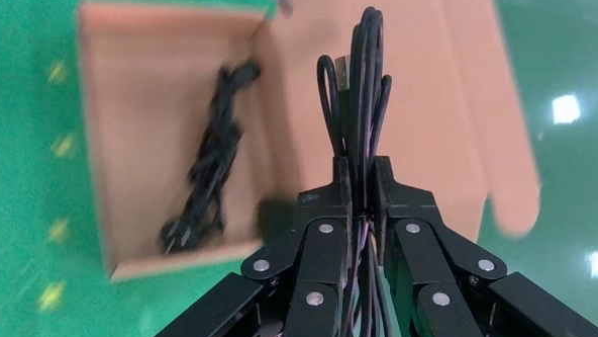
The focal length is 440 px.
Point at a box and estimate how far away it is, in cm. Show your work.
Location: (156, 48)
Edges: (87, 129), (513, 82)
Apparent span = √((513 − 87)² + (129 − 82)²) = 429 px
Actual span ≈ 41.1 cm
Depth = focal length × actual span ÷ apparent span = 440 × 41.1 ÷ 429 = 42.2 cm
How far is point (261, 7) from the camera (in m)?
0.54
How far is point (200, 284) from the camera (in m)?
0.44
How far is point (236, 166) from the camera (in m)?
0.48
